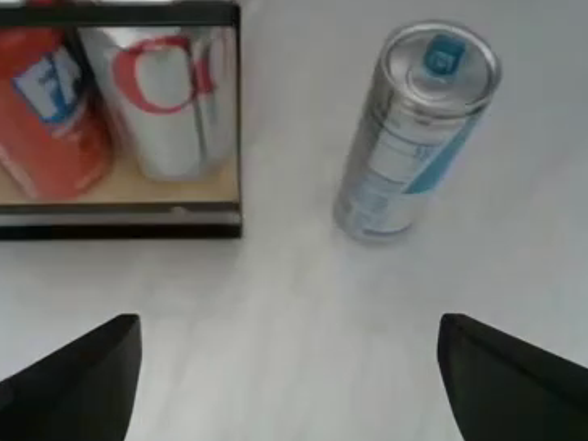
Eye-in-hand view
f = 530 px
### The silver can at pixel 438,70: how wide in m? Number only.
0.047

